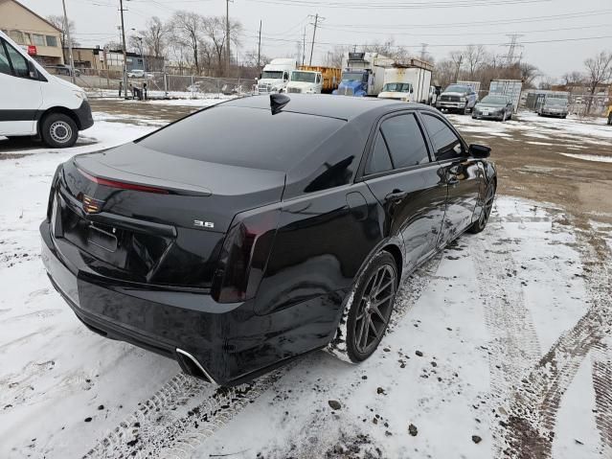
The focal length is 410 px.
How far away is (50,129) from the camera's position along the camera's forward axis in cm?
806

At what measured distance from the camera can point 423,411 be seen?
224 centimetres

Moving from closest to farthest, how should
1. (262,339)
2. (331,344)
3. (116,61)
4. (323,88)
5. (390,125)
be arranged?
(262,339) < (331,344) < (390,125) < (323,88) < (116,61)

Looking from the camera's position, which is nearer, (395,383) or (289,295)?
(289,295)

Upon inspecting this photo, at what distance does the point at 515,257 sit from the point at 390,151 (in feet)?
8.17

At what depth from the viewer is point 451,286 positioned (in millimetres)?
3666

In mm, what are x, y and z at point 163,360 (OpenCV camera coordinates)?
(-864, 794, 2511)

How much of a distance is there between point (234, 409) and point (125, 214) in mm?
1159

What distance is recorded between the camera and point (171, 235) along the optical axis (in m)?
1.75

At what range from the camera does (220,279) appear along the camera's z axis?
171 cm

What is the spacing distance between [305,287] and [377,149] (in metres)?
1.13

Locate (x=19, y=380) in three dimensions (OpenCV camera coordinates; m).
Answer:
(-1.57, 0.83, 2.28)

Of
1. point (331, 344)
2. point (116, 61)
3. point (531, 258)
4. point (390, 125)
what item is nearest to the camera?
point (331, 344)

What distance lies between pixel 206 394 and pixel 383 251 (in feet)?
4.29

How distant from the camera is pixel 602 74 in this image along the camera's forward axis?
59.5m

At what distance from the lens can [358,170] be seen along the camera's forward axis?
7.84 ft

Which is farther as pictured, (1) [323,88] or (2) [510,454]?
(1) [323,88]

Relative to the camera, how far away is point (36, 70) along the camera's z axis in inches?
300

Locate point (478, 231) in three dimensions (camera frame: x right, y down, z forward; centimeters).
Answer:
(210, 2, 504)

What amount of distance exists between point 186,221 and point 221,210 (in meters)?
0.16

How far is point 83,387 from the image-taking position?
88.9 inches

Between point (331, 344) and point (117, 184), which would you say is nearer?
point (117, 184)

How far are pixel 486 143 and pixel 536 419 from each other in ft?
44.5
